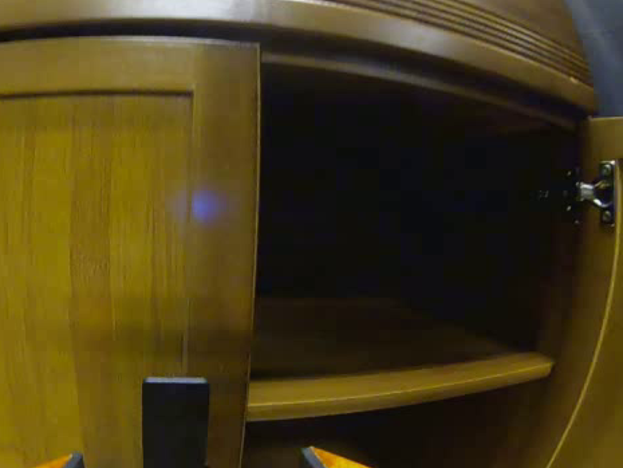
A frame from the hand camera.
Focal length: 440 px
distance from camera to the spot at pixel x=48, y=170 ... 17.3 centimetres
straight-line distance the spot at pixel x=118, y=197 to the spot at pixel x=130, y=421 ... 13.9 centimetres
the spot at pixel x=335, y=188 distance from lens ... 56.6 centimetres
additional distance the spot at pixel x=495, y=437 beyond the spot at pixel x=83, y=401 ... 18.6 centimetres
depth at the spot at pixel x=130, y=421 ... 19.9 centimetres
